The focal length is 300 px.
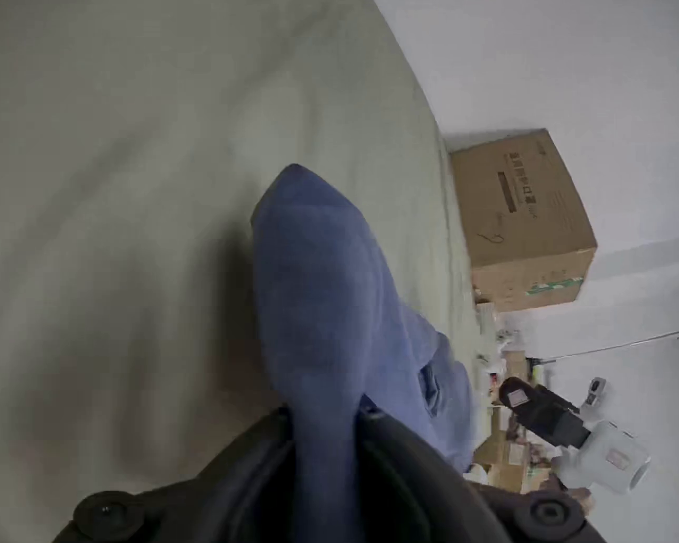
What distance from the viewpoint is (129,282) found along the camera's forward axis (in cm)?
8.4

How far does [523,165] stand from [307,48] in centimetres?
117.2

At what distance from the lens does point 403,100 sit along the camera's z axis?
0.560m

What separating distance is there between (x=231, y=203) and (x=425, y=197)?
17.58 inches

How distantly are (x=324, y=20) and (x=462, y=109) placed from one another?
100.5 centimetres

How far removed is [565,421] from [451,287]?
362mm

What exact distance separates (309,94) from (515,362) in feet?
6.805

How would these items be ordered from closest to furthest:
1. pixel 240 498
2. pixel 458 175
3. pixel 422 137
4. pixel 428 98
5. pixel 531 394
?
pixel 240 498 → pixel 531 394 → pixel 422 137 → pixel 428 98 → pixel 458 175

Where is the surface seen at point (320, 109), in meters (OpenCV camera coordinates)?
(-0.015, -0.134, 0.223)

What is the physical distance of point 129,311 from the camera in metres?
0.083

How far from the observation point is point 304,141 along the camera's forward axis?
194mm

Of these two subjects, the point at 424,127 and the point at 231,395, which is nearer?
the point at 231,395

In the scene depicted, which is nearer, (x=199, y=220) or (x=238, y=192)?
(x=199, y=220)

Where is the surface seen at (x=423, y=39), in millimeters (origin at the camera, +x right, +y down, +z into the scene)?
(297, -799, 800)

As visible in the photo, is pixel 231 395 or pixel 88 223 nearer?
pixel 88 223

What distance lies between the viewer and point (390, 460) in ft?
0.217

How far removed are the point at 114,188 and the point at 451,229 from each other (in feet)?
2.459

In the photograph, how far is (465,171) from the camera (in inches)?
46.77

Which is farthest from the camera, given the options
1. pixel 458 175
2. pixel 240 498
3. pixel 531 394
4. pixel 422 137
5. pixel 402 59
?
pixel 458 175

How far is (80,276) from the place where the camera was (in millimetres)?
69

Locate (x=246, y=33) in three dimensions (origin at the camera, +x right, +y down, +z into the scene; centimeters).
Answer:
(-6.1, -16.1, 15.3)

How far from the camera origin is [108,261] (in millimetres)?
79

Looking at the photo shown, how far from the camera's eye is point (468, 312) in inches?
30.67
